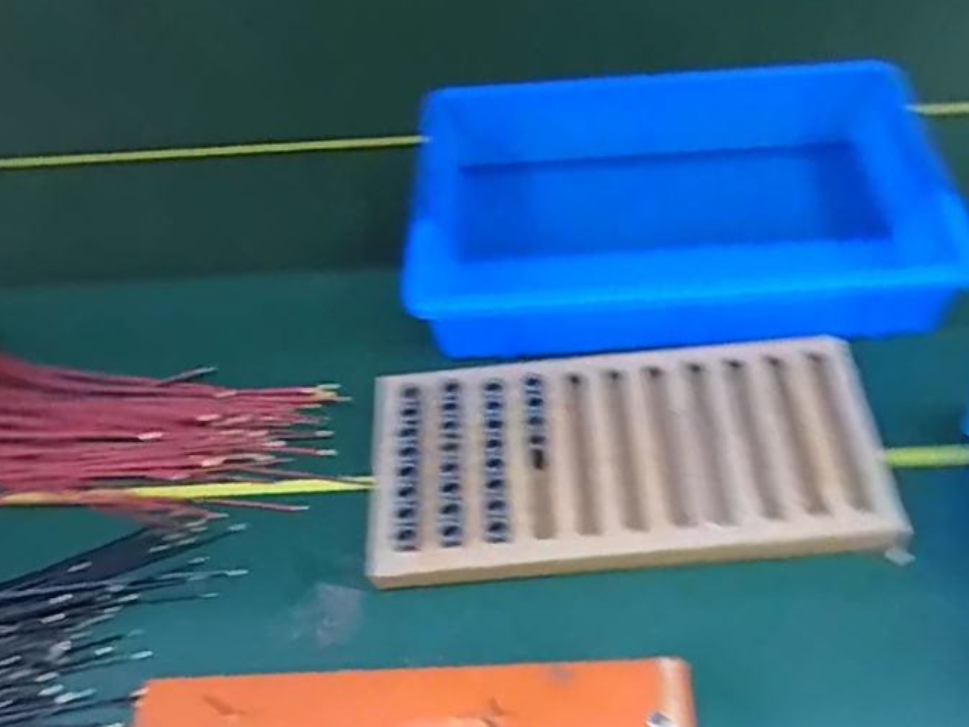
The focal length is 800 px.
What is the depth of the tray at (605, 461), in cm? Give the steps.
Edges: (372, 478), (880, 441)
True size ≈ 37.5 cm
Size in pixels = sqrt((880 - 372)^2 + (478 - 441)^2) = 509 px
Depth = focal length * true size / size in pixels = 800 * 37.5 / 509 = 58.9 cm
